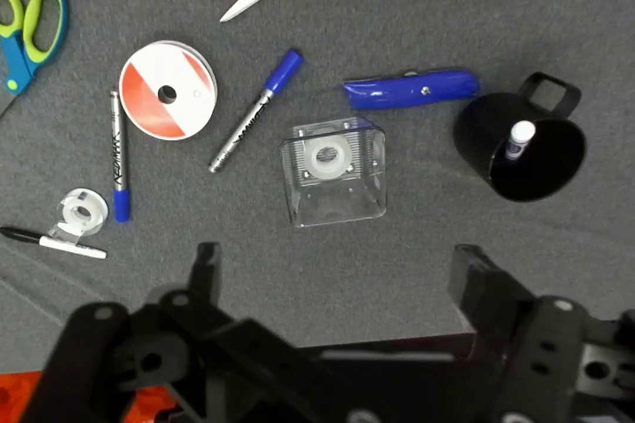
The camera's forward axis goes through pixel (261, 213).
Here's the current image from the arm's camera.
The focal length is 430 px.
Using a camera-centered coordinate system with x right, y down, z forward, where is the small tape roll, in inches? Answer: [-9.1, -0.1, 22.5]
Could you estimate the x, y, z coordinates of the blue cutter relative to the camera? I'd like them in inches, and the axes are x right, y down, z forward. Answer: [6.4, -5.2, 18.2]
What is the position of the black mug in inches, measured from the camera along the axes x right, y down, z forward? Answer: [8.6, -2.8, 16.6]
